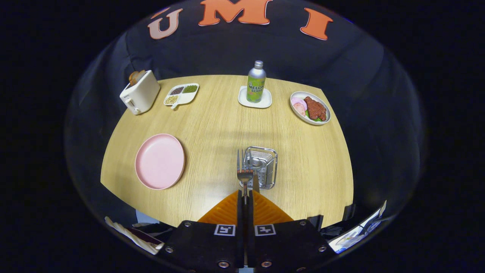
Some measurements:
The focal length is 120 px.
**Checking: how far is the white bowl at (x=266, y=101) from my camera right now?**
47.0 cm.

